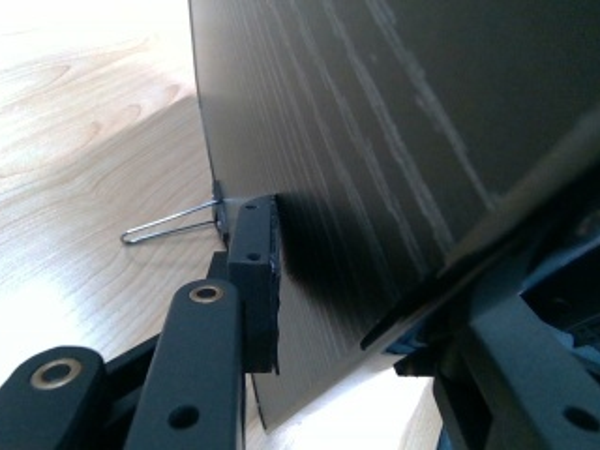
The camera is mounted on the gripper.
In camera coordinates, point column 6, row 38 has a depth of 31.5 centimetres.
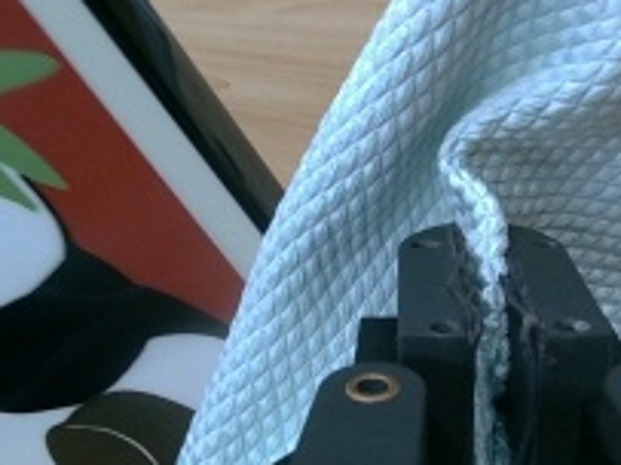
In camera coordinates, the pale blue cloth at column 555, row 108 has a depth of 9.3 centimetres.
